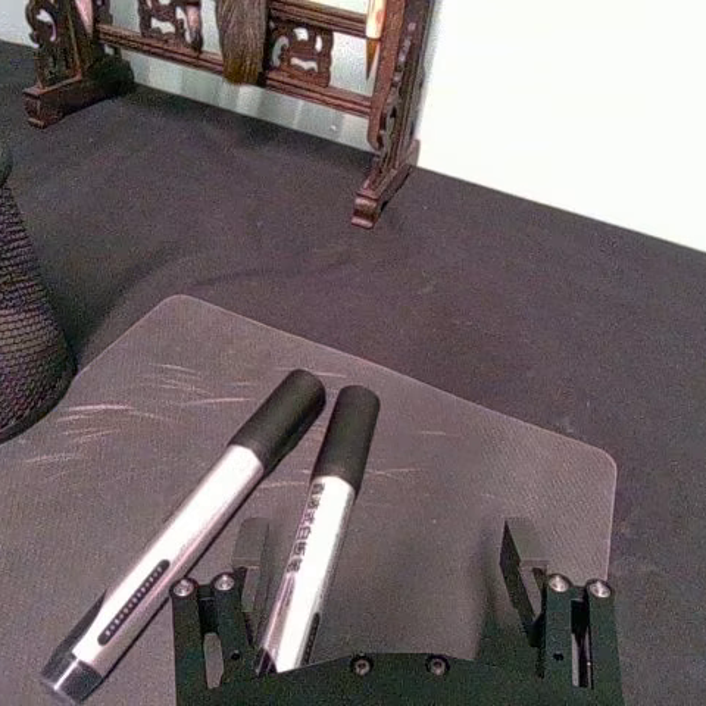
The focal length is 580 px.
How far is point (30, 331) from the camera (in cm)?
21.7
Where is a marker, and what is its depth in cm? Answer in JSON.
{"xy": [103, 636], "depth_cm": 16.7}
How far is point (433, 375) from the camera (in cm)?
27.7
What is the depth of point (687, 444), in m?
0.264
